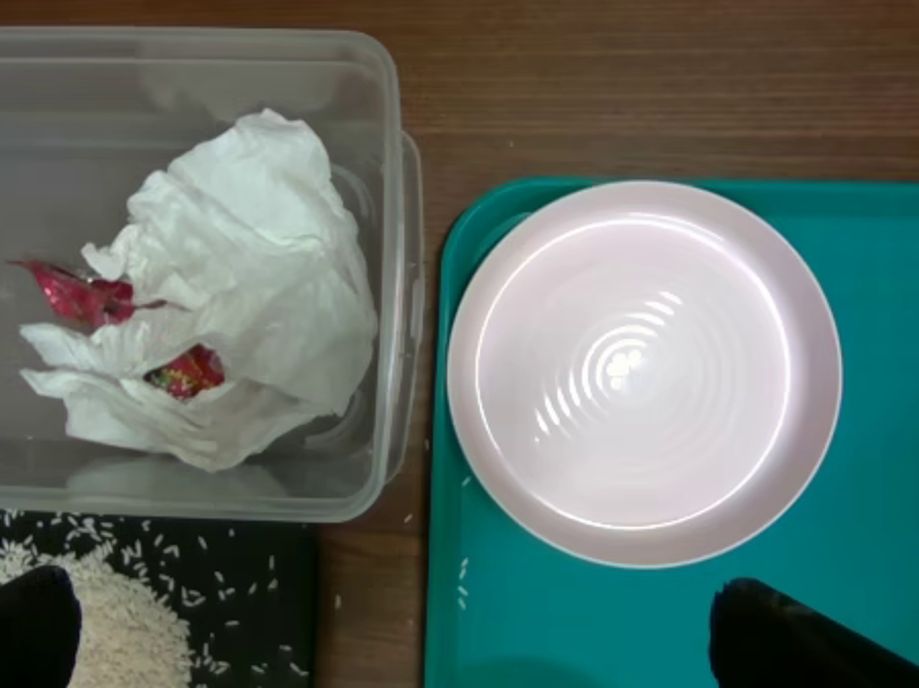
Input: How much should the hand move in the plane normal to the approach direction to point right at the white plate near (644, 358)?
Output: Move 124 millimetres right and 69 millimetres down.
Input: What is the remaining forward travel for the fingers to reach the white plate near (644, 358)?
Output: Around 230 millimetres to go.
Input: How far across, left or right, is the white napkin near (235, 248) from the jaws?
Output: Maybe 79 millimetres left.
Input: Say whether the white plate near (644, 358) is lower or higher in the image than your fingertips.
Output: The white plate near (644, 358) is higher in the image.
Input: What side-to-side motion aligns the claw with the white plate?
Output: Looks like 124 millimetres right.
